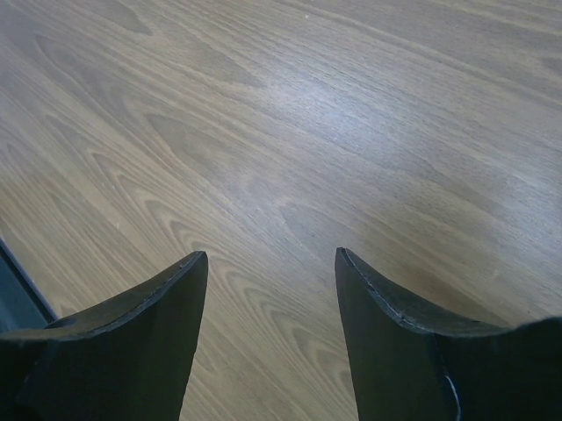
**What's the distance between the spot at pixel (117, 205) and the spot at pixel (443, 96)?
Options: 101.3cm | 54.0cm | 189.9cm | 28.8cm**
28.8cm

**Let me check the distance from the spot at pixel (302, 59) to the spot at pixel (536, 124).
Options: 9.4cm | 14.3cm | 6.1cm | 4.0cm**
14.3cm

**i need the depth for the spot at pixel (117, 205)
Options: 8.6cm | 32.8cm | 16.8cm**
32.8cm

**What is the distance between the camera and the spot at pixel (443, 96)?
Options: 28.7cm | 13.1cm | 8.8cm | 19.3cm**
19.3cm

